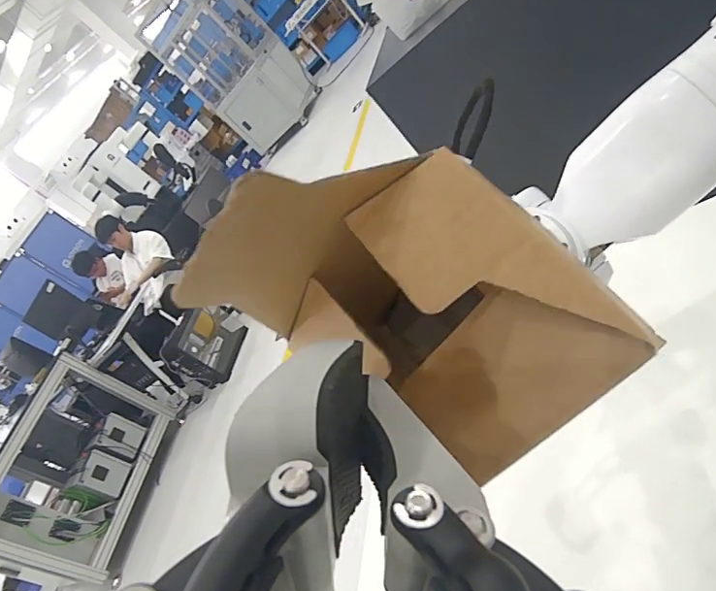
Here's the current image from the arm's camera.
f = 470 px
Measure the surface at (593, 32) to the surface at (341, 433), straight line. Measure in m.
About 1.13 meters apart.
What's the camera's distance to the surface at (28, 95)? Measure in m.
That's 7.00 meters.
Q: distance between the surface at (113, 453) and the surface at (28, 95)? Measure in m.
Straight line: 6.53 meters.
